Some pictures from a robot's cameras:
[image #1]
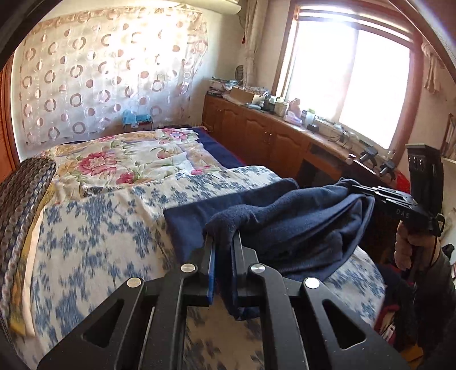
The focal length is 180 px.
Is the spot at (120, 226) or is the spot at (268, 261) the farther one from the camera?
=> spot at (120, 226)
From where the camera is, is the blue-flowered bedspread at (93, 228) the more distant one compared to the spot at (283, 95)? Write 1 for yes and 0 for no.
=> 0
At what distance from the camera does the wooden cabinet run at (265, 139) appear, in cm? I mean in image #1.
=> 156
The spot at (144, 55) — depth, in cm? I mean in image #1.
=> 129
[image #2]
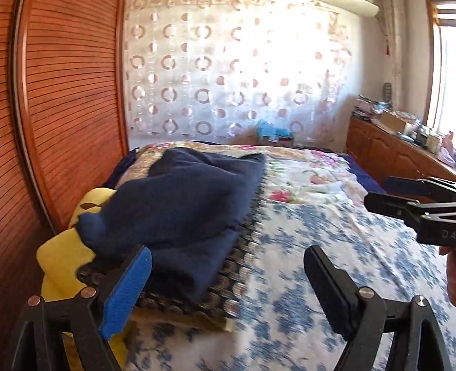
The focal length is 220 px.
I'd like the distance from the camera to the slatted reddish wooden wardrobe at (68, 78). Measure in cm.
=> 55
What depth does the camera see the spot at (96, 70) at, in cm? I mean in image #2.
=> 71
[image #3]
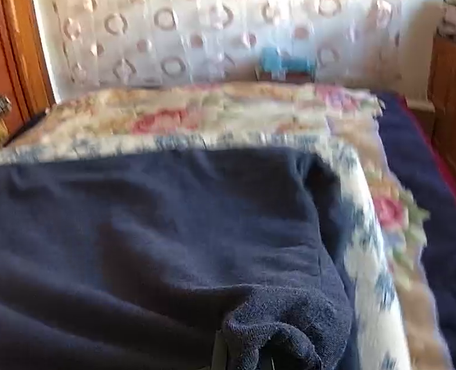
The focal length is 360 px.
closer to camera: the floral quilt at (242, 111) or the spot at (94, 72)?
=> floral quilt at (242, 111)
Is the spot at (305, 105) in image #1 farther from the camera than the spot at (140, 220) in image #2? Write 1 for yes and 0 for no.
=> 1
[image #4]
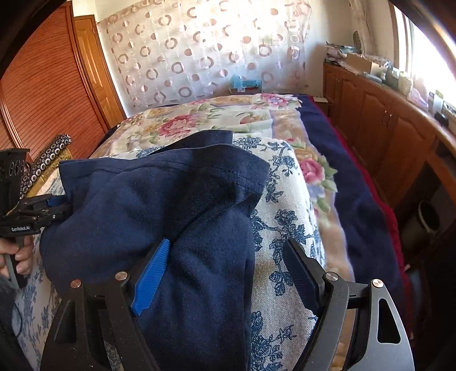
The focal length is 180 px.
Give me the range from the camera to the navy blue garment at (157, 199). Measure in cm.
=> 14
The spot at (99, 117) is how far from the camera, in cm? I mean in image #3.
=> 134
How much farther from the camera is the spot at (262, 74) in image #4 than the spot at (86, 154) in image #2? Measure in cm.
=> 83
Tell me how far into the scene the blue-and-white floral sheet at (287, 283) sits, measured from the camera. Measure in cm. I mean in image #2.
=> 23
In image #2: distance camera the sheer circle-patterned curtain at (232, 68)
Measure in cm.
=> 177
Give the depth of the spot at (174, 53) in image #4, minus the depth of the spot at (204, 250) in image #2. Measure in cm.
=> 123
